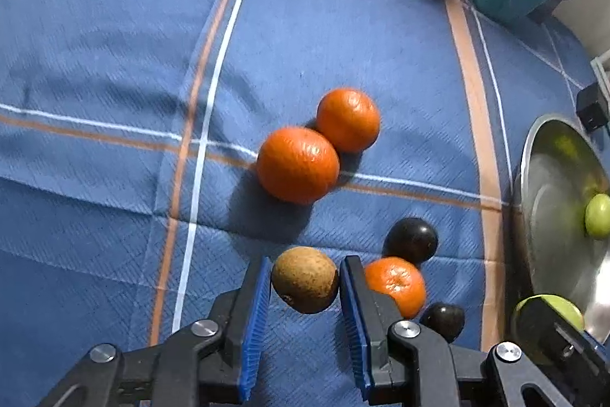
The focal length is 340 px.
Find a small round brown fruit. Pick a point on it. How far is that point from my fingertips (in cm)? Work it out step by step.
Where the fingertips would meet: pixel (299, 262), depth ≈ 13.1 cm
Small round brown fruit: pixel (302, 275), depth ≈ 11.7 cm
Ahead = object depth - fingertip depth = 11.7 - 13.1 = -1.4 cm
Right of the fingertips ≈ 0.1 cm
Down from the fingertips ≈ 0.1 cm
Distance = √(ahead² + right² + down²) = √((-1.4)² + 0.1² + 0.1²) = 1.4 cm
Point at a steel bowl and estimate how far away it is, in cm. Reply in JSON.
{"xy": [573, 265], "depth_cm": 25.1}
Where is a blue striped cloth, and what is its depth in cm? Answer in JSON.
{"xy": [62, 118], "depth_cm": 15.2}
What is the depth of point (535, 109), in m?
0.30
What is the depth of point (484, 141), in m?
0.25
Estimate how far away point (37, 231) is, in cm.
13.1
